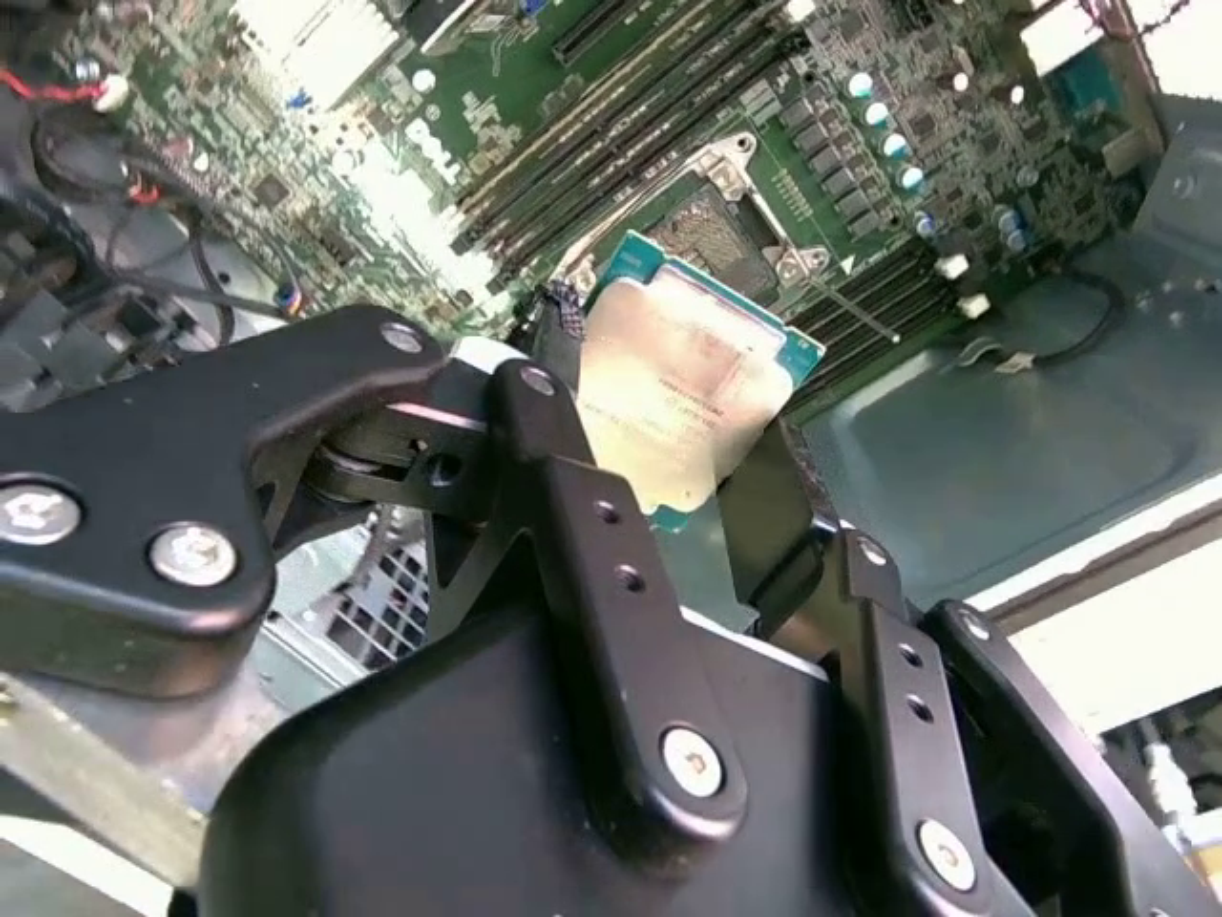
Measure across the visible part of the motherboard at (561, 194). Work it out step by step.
Physical size ≈ 36.9 cm
Opposite edges: (210, 194), (1125, 194)
Size in pixels = 1125 − 210 = 915 px
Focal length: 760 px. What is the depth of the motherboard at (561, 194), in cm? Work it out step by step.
Depth = focal length × physical size / size in pixels = 760 × 36.9 / 915 = 30.6 cm
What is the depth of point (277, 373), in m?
0.089
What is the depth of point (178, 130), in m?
0.297
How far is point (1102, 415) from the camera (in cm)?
24.1
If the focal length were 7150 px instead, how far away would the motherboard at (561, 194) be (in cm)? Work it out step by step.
Depth = focal length × physical size / size in pixels = 7150 × 36.9 / 915 = 288.3 cm
